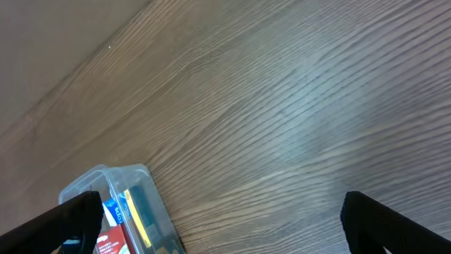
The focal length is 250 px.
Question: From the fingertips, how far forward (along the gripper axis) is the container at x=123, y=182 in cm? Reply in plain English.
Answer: I'd say 26.4 cm.

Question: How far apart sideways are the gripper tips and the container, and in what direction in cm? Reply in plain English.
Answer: Maybe 16.3 cm to the left.

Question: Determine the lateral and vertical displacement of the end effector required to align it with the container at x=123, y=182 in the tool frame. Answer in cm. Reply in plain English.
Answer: It's 16.3 cm to the left and 21.2 cm down in the gripper's frame.

